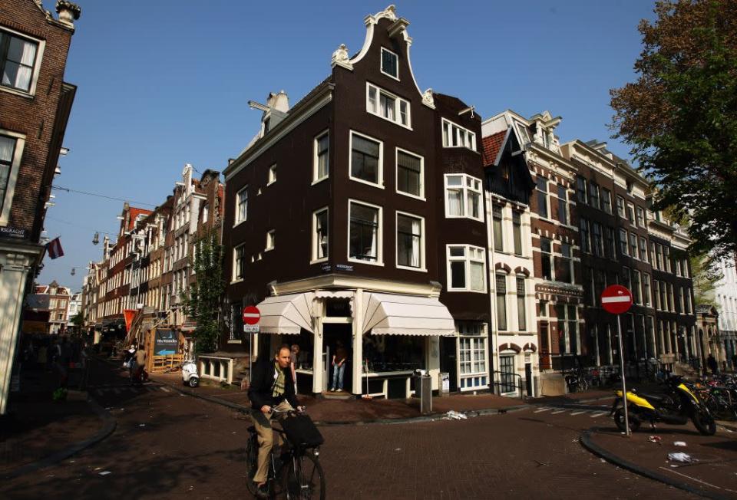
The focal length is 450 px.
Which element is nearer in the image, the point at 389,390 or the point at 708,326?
the point at 389,390

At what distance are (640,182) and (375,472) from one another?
39236mm

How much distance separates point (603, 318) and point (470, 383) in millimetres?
14868

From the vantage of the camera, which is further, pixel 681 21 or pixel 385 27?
pixel 385 27

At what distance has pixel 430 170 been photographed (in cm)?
2106

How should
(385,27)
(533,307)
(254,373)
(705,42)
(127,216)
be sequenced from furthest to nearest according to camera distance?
(127,216) → (533,307) → (385,27) → (705,42) → (254,373)

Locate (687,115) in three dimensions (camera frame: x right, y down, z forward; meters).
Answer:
(10.05, -4.24, 14.12)

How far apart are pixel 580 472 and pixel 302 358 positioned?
41.4 feet

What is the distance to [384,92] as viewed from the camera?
65.7 ft

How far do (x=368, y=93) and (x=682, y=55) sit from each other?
12.4 m

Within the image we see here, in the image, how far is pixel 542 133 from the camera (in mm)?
28391

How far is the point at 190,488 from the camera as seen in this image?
678 centimetres

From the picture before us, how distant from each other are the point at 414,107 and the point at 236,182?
1231cm

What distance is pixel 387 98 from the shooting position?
800 inches

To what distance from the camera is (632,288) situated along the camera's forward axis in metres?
35.1

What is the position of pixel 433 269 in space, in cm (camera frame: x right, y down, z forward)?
(291, 88, 2012)

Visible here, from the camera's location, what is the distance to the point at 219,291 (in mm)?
26953

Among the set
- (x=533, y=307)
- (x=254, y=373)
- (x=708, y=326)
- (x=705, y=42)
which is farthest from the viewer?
(x=708, y=326)

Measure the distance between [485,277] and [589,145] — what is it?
62.5 ft

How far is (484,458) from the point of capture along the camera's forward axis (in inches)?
351

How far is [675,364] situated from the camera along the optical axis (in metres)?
36.8

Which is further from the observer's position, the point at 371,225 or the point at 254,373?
the point at 371,225

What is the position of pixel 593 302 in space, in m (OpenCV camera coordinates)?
(14.80, 3.47, 29.53)
